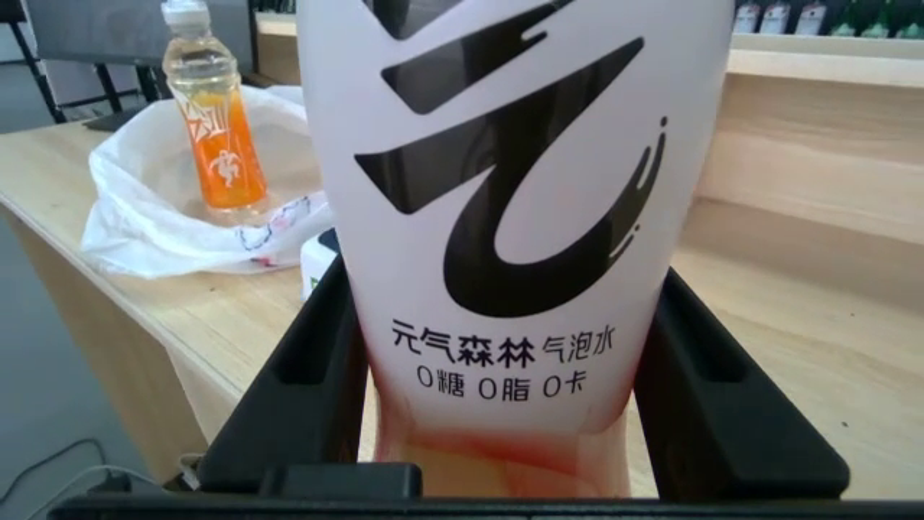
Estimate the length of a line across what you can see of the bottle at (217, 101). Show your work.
Real size ≈ 5.9 cm
Edge pixels: (183, 111), (240, 96)
Size in pixels = sqrt((240 - 183)^2 + (111 - 96)^2) = 59 px
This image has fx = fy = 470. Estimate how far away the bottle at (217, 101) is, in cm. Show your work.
Distance from the camera = focal length * real size / size in pixels = 470 * 5.9 / 59 = 47.0 cm
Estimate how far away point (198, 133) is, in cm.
50.1
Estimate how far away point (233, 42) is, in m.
0.804
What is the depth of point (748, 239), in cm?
48.5
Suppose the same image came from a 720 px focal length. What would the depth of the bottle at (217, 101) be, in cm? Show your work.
Distance from the camera = focal length * real size / size in pixels = 720 * 5.9 / 59 = 72.0 cm
